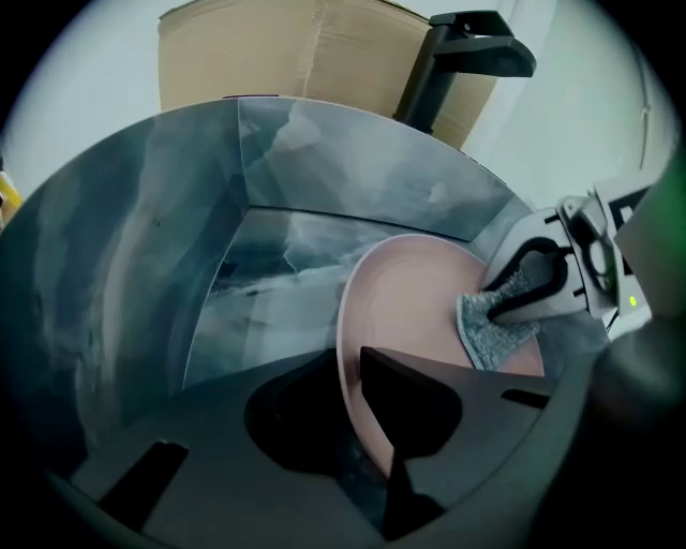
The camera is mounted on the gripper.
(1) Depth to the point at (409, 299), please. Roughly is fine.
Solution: 150 mm
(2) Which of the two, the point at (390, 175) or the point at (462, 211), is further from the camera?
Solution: The point at (462, 211)
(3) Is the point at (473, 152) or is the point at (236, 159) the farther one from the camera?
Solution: The point at (473, 152)
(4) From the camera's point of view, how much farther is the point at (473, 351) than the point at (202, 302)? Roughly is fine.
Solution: 35 mm
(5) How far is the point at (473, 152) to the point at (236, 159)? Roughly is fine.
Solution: 423 mm
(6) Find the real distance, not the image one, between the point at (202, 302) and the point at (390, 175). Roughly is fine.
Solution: 223 mm
